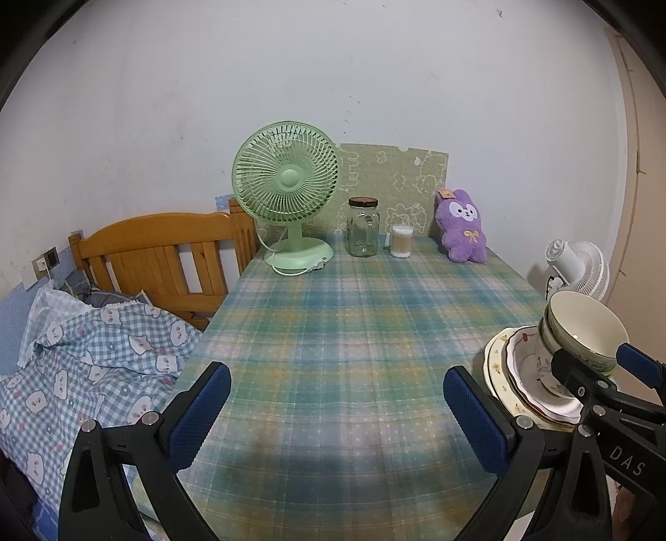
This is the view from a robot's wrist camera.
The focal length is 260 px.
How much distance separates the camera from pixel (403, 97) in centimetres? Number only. 54.2
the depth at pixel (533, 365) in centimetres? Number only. 26.5
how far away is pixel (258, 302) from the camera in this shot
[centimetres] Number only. 46.0
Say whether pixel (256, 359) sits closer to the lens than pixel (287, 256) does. yes
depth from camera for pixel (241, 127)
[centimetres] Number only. 58.0
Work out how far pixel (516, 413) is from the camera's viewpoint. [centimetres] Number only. 19.6
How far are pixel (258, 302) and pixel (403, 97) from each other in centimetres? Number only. 65.3
